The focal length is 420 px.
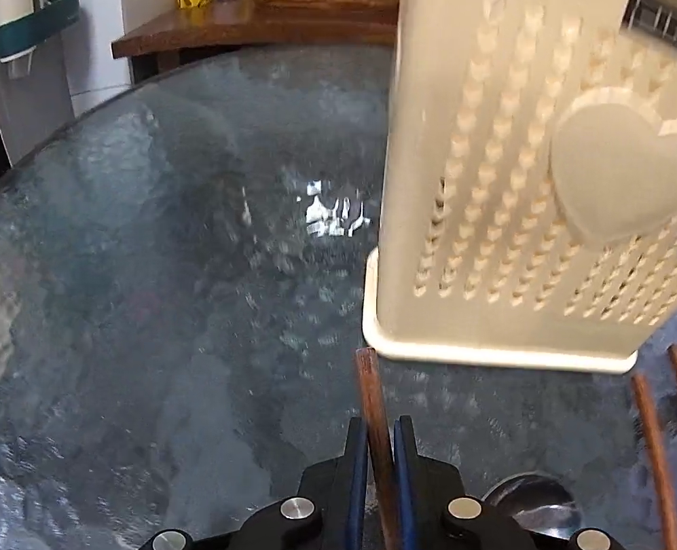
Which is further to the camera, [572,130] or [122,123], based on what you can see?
[122,123]

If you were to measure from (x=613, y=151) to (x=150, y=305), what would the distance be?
19.0cm

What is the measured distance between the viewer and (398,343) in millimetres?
163

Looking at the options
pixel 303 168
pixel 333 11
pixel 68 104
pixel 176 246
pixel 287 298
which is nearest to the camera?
pixel 287 298

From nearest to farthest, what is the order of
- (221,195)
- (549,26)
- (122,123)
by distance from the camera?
1. (549,26)
2. (221,195)
3. (122,123)

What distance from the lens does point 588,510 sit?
0.118 metres

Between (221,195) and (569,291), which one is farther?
(221,195)

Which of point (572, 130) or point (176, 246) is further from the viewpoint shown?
point (176, 246)

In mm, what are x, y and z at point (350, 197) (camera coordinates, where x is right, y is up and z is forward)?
(7, 46, 244)

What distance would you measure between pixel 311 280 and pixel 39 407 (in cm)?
14.1

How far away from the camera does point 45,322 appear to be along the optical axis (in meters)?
0.173

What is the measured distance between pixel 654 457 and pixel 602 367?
4.9cm

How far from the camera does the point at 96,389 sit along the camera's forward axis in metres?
0.150

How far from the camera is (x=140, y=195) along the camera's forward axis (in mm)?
245

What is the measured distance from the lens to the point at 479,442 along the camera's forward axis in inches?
5.54

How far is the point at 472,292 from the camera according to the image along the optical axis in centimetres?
13.7

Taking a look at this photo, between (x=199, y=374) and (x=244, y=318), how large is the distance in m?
0.033

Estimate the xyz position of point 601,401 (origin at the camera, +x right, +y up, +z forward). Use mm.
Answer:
(115, -54, 151)

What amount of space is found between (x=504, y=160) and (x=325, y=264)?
4.71 inches

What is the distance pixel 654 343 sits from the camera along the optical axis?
0.175 m

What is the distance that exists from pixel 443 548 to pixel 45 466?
154 millimetres

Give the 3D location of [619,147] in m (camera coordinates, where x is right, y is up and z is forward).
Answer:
(0.070, 0.035, 0.085)

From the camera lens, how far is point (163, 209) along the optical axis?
23.4 centimetres
